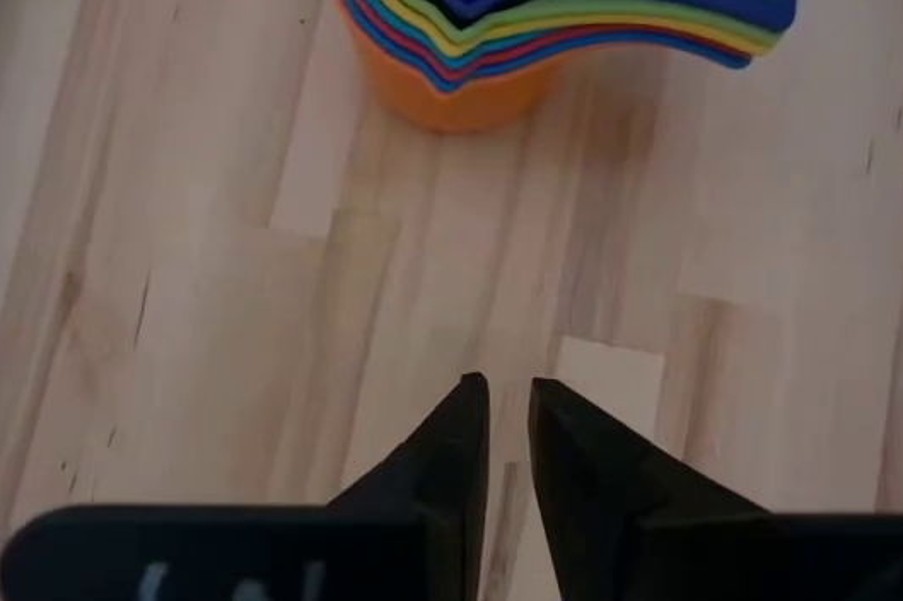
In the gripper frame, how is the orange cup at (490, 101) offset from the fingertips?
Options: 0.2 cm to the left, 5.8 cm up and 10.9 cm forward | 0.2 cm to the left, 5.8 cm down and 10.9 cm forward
0.2 cm to the left, 5.8 cm up and 10.9 cm forward

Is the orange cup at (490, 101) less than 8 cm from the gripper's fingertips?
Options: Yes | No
No

